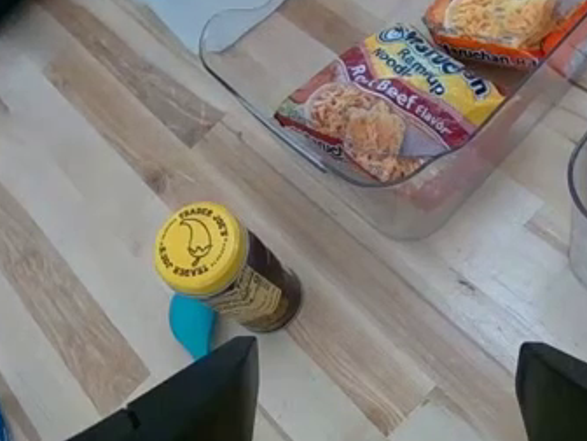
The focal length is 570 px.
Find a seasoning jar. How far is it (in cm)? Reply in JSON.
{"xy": [219, 265], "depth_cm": 28.3}
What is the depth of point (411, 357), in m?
0.353
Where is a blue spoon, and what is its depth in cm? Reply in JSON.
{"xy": [184, 326], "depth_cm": 38.6}
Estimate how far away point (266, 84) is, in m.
0.450
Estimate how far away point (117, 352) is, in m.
0.407
